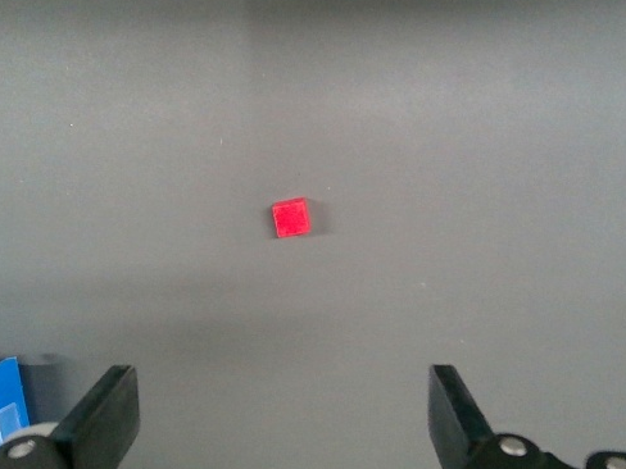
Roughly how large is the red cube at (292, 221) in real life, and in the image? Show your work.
Real span ≈ 4.0 cm
Endpoints: (288, 200), (295, 234)
Span in the image = sqrt((295 - 288)^2 + (234 - 200)^2) = 35 px
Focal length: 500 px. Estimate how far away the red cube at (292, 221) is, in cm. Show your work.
Distance from the camera = focal length * real span / span in the image = 500 * 4.0 / 35 = 57.1 cm
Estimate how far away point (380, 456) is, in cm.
62.4
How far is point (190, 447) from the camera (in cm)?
63.1
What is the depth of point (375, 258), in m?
0.593
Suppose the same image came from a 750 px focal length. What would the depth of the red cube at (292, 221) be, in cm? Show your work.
Distance from the camera = focal length * real span / span in the image = 750 * 4.0 / 35 = 85.7 cm
